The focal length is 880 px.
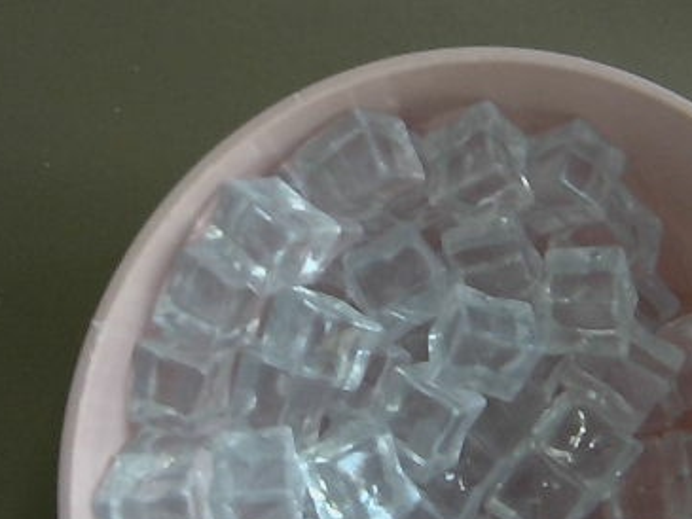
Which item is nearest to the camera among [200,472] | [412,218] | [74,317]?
[200,472]

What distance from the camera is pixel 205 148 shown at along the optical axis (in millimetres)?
298

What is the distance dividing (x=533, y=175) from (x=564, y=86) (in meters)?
0.03

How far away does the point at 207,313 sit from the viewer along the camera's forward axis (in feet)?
0.74

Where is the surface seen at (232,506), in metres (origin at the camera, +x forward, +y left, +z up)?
(0.218, 0.028, -0.061)

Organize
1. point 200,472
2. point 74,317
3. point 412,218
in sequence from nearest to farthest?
point 200,472 < point 412,218 < point 74,317

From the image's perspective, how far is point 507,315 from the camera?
24.6 centimetres

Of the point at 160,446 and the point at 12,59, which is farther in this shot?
the point at 12,59

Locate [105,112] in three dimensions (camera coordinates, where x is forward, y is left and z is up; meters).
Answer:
(0.294, 0.082, 0.050)

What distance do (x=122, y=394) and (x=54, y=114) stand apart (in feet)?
0.39

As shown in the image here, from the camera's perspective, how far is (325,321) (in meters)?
0.24

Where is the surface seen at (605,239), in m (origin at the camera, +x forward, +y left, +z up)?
(0.248, -0.072, 0.006)

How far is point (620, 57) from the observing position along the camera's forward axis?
321 millimetres

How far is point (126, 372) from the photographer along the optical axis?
0.22 m

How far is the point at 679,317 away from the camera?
26.1 cm

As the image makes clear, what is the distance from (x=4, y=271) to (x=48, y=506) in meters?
0.08

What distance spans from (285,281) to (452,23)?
5.35 inches

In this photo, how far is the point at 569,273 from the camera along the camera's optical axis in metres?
0.25

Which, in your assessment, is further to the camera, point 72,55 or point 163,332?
point 72,55

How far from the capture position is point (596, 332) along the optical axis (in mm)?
250

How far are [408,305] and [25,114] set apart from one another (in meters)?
0.15

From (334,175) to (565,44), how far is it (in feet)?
0.44
